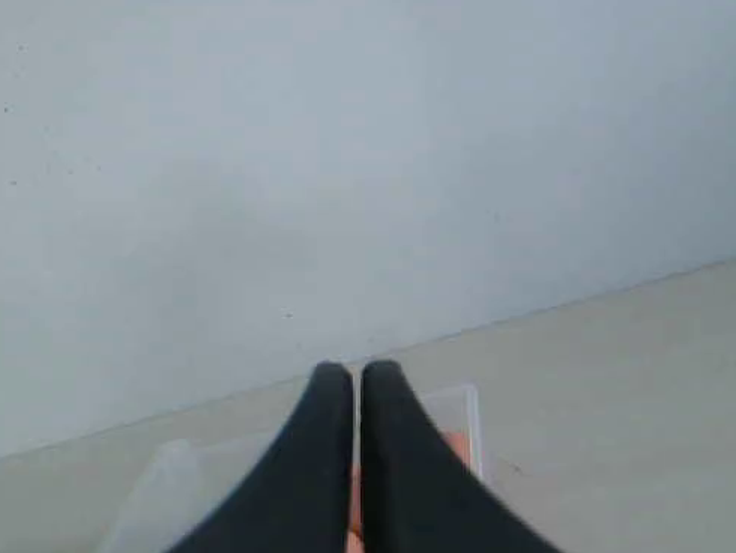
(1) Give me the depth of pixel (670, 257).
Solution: Roughly 659 mm
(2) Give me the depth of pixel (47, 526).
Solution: Roughly 669 mm
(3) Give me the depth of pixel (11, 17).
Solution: Roughly 591 mm
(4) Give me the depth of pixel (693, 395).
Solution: Roughly 515 mm
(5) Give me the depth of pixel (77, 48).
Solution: Roughly 600 mm
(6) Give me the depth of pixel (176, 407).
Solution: Roughly 771 mm
